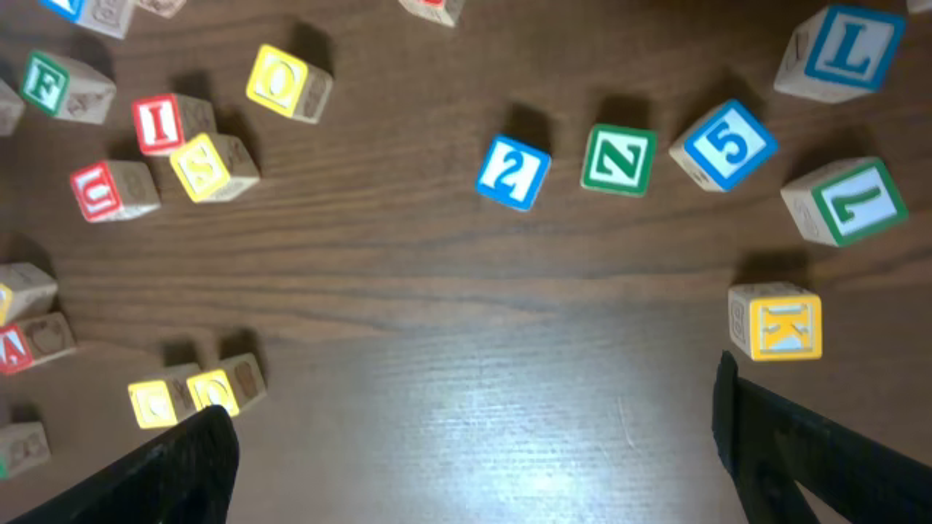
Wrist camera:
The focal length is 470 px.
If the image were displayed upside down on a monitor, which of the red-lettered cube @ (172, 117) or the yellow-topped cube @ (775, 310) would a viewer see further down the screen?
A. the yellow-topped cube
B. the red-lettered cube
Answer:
B.
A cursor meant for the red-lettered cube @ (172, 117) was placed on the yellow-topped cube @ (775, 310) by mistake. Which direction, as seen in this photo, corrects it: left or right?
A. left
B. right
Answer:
A.
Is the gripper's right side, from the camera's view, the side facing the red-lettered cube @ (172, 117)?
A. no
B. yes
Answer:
A.
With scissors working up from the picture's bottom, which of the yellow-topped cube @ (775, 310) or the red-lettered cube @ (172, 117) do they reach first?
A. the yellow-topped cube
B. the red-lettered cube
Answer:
A.
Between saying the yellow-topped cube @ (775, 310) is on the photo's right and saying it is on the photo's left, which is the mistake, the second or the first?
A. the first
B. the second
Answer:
B.
